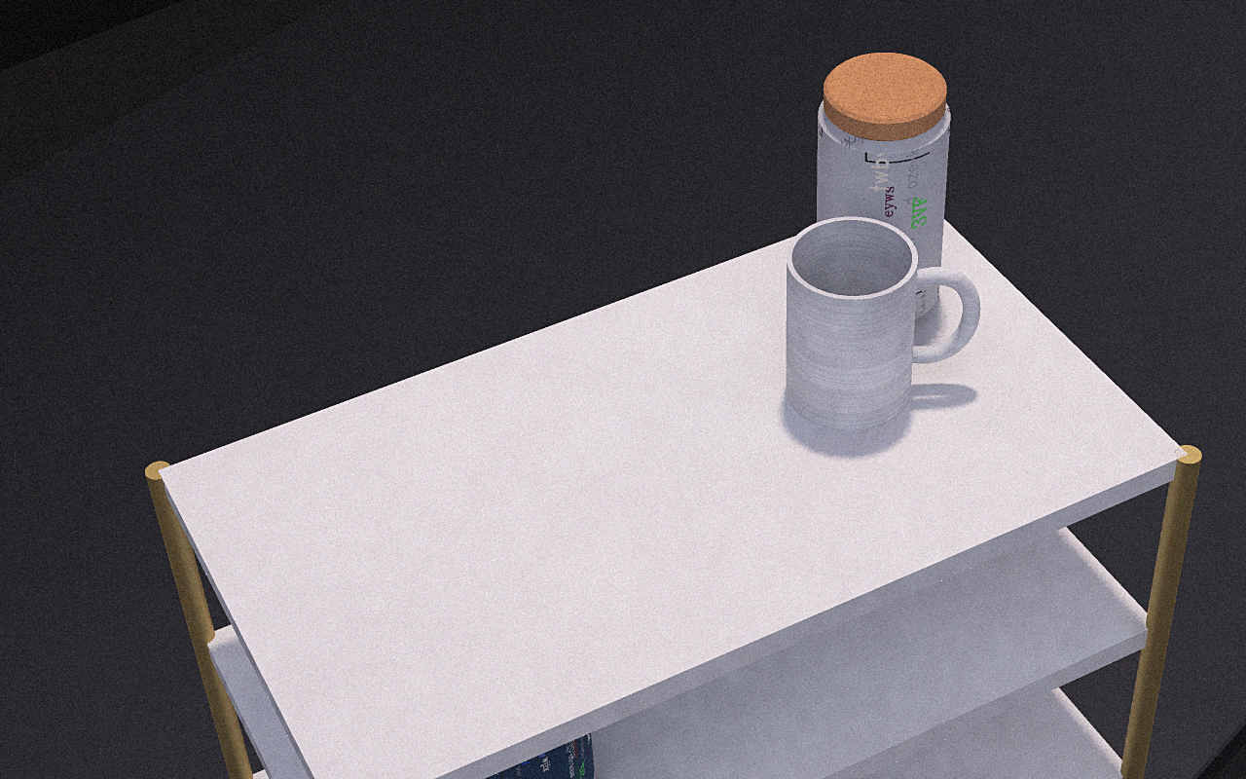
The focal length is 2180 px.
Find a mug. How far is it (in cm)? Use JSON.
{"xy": [862, 334], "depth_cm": 116.9}
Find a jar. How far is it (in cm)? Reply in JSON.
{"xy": [887, 151], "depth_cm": 118.8}
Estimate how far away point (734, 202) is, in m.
1.859
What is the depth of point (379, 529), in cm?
118.0
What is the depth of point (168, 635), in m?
1.528
